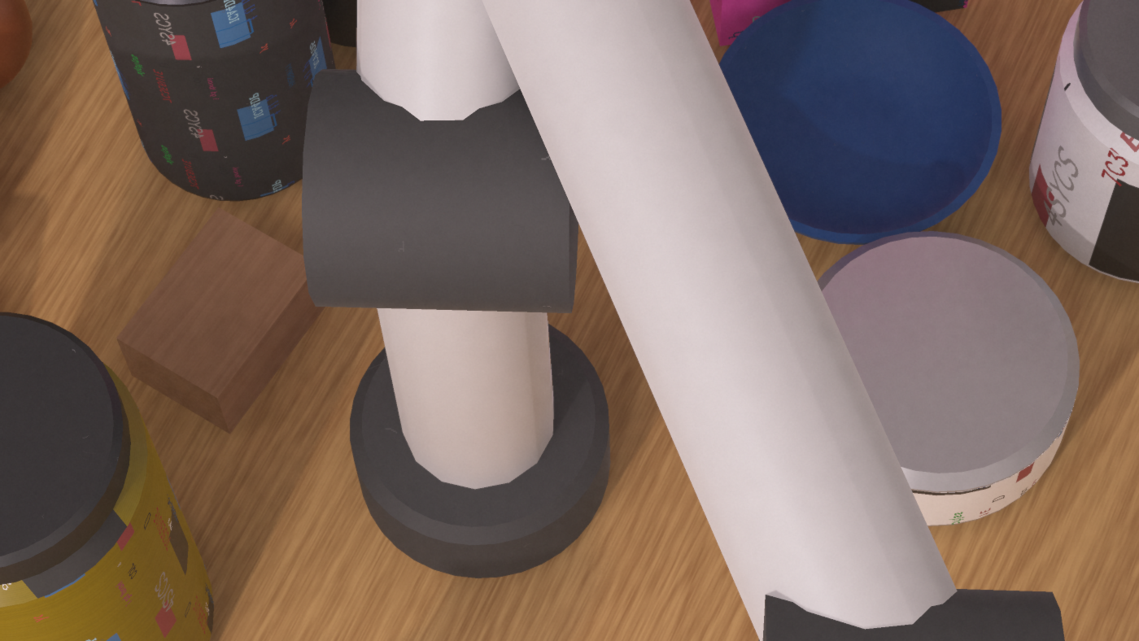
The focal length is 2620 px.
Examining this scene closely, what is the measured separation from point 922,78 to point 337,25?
0.190m

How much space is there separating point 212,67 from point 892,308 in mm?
212

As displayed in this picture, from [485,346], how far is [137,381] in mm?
178

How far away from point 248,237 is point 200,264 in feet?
0.055

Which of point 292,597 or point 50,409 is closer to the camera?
point 50,409

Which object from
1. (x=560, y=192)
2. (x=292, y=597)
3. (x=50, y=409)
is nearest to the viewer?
(x=560, y=192)

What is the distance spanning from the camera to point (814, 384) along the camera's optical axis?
569 mm

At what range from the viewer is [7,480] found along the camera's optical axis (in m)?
0.644

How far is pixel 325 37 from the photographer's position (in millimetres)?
803

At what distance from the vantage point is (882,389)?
0.764 meters

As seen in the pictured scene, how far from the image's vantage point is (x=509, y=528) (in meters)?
0.749

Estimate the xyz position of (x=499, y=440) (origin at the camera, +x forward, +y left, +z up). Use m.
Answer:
(0.726, 0.020, -0.033)

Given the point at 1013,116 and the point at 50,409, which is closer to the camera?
the point at 50,409

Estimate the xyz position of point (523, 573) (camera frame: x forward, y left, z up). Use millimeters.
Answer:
(779, 14, -75)

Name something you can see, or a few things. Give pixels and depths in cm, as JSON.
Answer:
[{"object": "block", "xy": [220, 320], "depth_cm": 78.9}]

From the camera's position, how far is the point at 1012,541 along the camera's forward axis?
2.558ft

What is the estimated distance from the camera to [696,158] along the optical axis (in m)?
0.578

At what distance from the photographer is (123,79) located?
2.604 ft
